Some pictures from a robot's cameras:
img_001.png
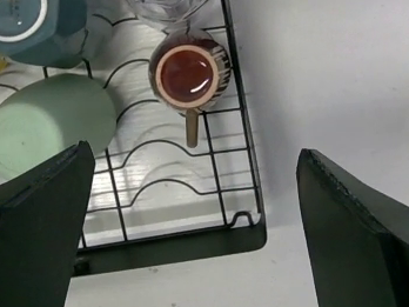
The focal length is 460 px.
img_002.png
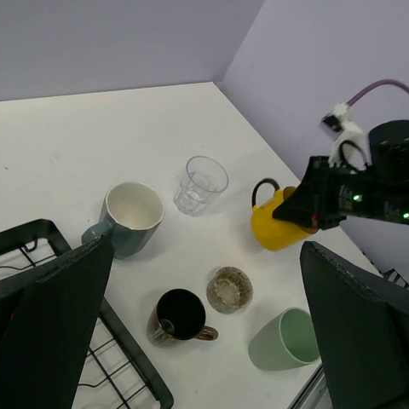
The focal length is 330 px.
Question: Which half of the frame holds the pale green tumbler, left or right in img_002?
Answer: right

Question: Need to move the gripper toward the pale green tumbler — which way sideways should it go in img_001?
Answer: left

